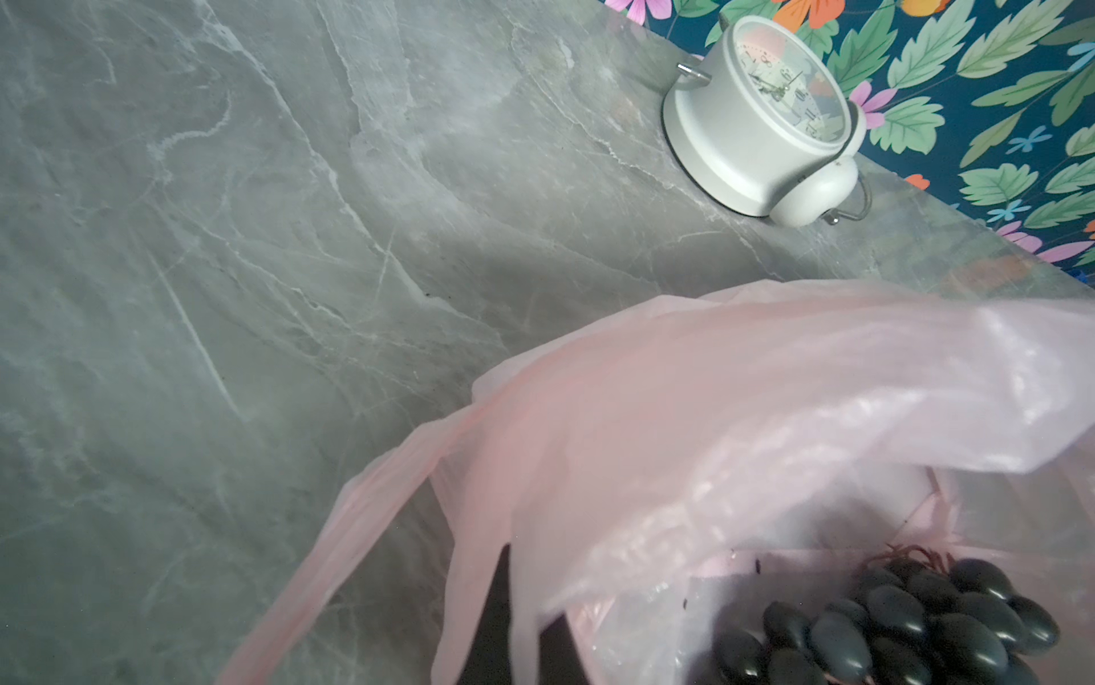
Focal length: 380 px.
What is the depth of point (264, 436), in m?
0.131
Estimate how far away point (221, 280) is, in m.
0.142
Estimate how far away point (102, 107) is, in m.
0.148
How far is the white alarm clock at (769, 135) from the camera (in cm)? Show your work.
Physical size ~ 12.8 cm
Opposite edges: (705, 58), (838, 217)
Apparent size = sqrt((838 - 705)**2 + (217 - 58)**2) = 207 px
Depth = focal length * physical size / apparent size = 380 * 12.8 / 207 = 23.5 cm
